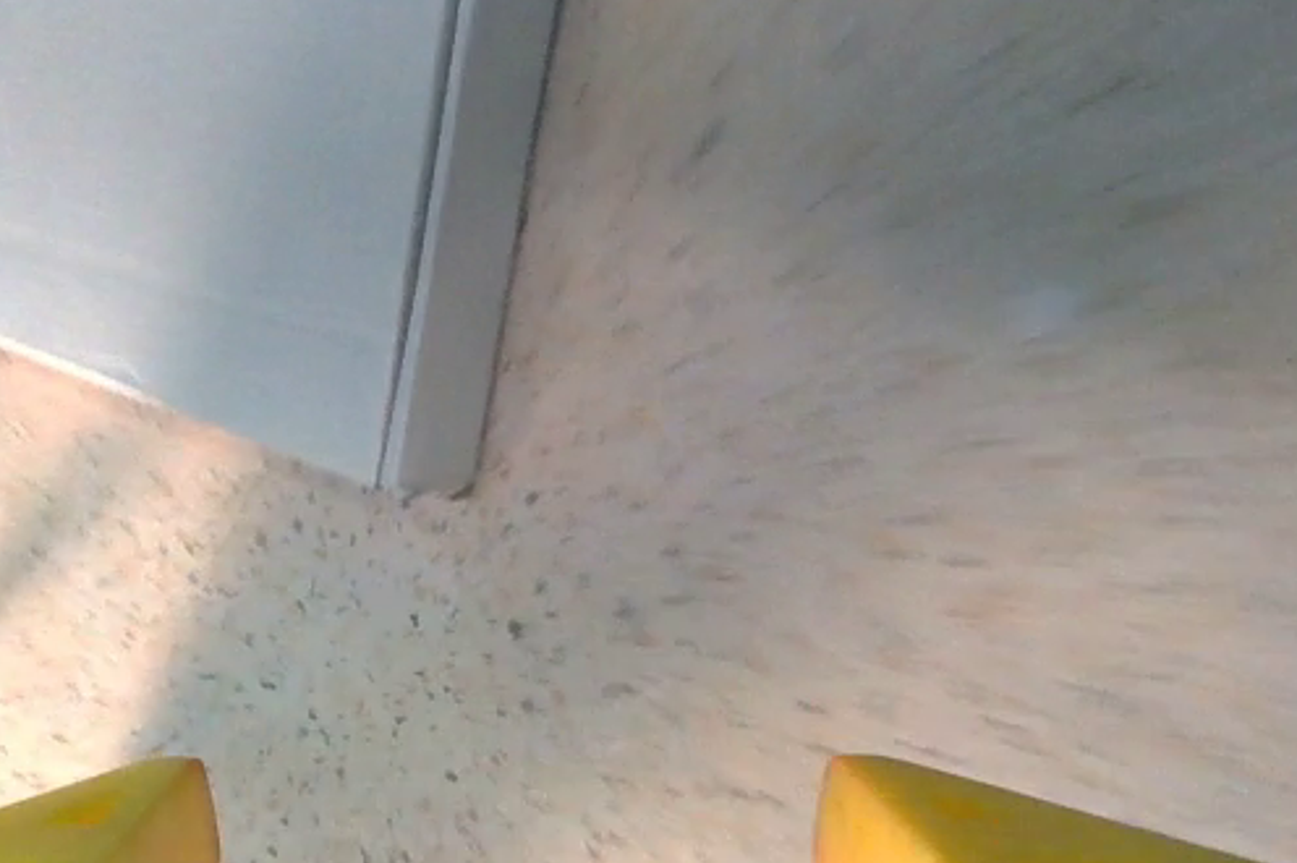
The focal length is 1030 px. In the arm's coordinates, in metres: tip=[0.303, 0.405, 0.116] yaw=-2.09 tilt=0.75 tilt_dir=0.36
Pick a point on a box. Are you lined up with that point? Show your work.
Box: at (184, 108)
Spot straight below the gripper: (855, 625)
Offset right in the image ≈ -0.131 m
Offset up in the image ≈ 0.105 m
Image right, in the arm's axes = (cos(yaw), sin(yaw)) = (cos(-2.09), sin(-2.09)) = (-0.496, -0.868)
Image up, in the arm's axes = (-sin(yaw), cos(yaw)) = (0.868, -0.496)
Move = offset right × image right + offset up × image up = -0.131 × (-0.496, -0.868) + 0.105 × (0.868, -0.496) = (0.156, 0.062) m
Goal = tip + move = (0.303, 0.405) + (0.156, 0.062) = (0.459, 0.467) m
Length of the move = √(0.156² + 0.062²) = 0.168 m
Lined up (within 0.02 m)? 0.168 ≥ 0.02, so no
